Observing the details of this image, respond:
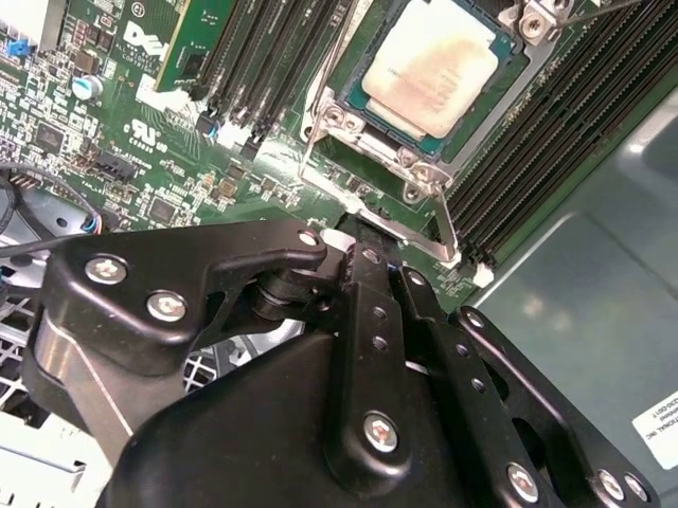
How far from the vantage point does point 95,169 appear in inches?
7.89

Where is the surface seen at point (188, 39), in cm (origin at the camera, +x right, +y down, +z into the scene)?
(-5.2, -7.4, 14.5)

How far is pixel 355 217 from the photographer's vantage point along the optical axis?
15.6cm

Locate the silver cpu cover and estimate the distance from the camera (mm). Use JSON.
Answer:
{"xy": [471, 143], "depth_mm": 186}

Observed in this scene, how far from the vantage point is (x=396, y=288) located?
12.4 centimetres

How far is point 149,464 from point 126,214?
0.189 metres

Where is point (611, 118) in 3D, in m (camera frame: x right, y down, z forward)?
(0.118, -0.057, 0.178)

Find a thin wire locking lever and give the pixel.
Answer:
(417,235)

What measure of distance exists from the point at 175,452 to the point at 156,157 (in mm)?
173

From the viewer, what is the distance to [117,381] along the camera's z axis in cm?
6.4

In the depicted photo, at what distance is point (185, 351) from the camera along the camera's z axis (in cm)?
6.9

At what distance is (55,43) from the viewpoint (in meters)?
0.170

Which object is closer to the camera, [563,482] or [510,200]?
[563,482]

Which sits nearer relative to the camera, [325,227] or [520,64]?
[520,64]

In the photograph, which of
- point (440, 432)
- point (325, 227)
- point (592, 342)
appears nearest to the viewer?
point (440, 432)

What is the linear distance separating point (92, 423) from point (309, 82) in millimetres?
150

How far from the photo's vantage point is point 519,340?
0.611ft

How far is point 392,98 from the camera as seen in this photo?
0.171 m

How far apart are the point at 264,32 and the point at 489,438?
0.526 feet
